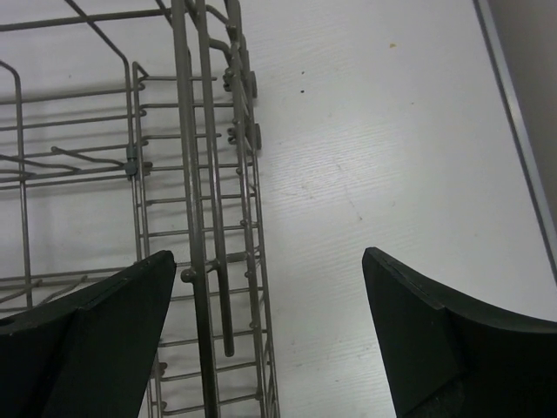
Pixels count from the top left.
How far is the surface at column 470, row 321 from the surface at column 113, row 63? (in cm) Number only. Answer: 39
Estimate the camera's range to the surface at column 403, row 312. (in cm) Number only. Answer: 10
ok so the surface at column 113, row 63 and the surface at column 470, row 321, which one is further away from the camera in this shot Answer: surface at column 113, row 63
Is it more than 50 centimeters from the camera to the surface at column 304, row 335? True or false? Answer: false
Quick one: depth of the surface at column 99, row 263? (in cm) Number only. Answer: 34
